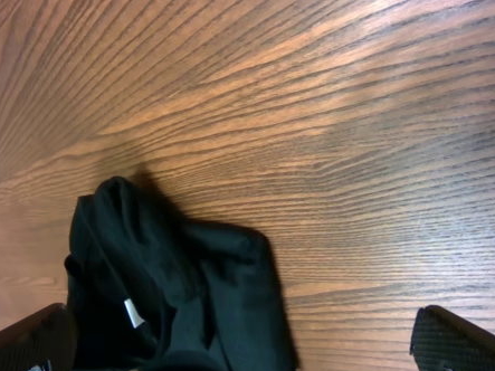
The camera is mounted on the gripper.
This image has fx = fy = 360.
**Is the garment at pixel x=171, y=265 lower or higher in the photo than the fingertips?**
Higher.

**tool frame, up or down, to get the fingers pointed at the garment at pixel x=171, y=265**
Down.

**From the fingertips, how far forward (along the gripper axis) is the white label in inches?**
About 7.0 inches.

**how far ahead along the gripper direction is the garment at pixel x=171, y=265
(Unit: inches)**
About 6.3 inches.

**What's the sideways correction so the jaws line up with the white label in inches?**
Left by 3.9 inches.

